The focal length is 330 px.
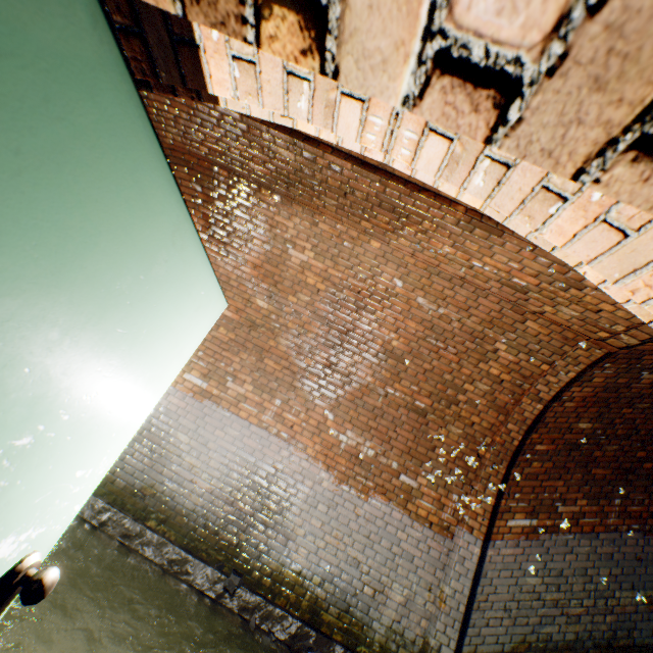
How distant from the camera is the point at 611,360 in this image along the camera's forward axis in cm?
412

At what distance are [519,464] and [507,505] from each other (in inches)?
23.1

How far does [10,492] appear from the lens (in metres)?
0.74

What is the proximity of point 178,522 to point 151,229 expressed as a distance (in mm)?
4597

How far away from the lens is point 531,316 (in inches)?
152

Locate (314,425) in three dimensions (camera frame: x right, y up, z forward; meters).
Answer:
(-0.17, -1.44, 4.73)

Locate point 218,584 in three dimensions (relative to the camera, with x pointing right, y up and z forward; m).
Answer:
(-1.28, -3.06, 3.88)

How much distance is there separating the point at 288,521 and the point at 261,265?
11.6 ft

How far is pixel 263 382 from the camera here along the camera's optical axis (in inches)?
192

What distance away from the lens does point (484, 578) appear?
13.9 ft

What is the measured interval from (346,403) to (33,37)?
4693 mm

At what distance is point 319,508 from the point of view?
14.3 ft

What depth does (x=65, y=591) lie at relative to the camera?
3.04m

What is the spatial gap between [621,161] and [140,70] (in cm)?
116

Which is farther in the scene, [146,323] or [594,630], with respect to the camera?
[594,630]

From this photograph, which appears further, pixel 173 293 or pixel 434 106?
pixel 173 293

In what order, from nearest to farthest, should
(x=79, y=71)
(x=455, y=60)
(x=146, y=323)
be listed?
(x=455, y=60) < (x=79, y=71) < (x=146, y=323)

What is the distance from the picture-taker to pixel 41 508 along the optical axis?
87cm

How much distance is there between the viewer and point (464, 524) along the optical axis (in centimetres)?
425

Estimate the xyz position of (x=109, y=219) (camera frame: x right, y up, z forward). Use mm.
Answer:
(-435, 214, 656)

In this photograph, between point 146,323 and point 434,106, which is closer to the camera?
point 434,106

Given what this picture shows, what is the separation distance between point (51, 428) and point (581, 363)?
16.0ft

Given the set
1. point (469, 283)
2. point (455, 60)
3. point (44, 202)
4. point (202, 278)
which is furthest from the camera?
point (469, 283)
